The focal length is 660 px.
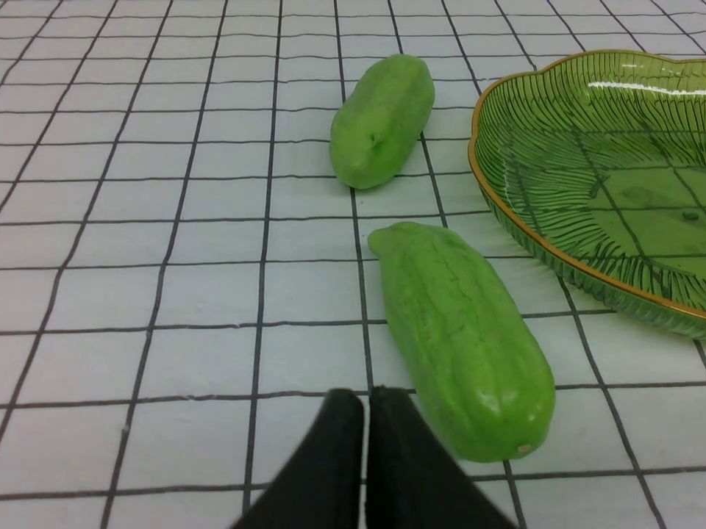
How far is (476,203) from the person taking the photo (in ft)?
1.203

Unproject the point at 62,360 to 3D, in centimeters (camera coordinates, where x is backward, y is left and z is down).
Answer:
(-27.8, 12.1, 4.0)

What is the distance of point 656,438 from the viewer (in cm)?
25.8

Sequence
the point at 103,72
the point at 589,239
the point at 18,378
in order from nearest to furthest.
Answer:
the point at 18,378, the point at 589,239, the point at 103,72

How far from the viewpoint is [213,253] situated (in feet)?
1.085

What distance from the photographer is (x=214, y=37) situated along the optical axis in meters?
0.519

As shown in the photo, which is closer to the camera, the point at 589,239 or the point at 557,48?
the point at 589,239

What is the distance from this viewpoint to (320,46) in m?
0.515

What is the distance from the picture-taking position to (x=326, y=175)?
38.6 centimetres

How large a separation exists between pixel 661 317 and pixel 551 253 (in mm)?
50

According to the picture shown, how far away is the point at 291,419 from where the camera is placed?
0.851 feet

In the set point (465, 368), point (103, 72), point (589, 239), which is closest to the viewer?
point (465, 368)

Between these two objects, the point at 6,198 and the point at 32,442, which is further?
the point at 6,198

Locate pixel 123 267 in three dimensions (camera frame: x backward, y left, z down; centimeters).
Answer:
(-32.1, 11.0, 0.2)

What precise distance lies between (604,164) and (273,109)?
0.210 meters

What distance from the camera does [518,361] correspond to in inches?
9.09

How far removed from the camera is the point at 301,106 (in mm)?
443

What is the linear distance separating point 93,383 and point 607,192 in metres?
0.285

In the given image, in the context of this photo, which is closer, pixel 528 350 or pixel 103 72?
pixel 528 350

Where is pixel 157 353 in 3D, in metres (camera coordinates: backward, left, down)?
(-0.282, 0.083, 0.038)

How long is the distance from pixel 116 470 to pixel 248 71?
319 millimetres

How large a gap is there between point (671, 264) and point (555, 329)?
8.2 cm

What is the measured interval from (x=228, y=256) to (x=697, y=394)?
8.62 inches
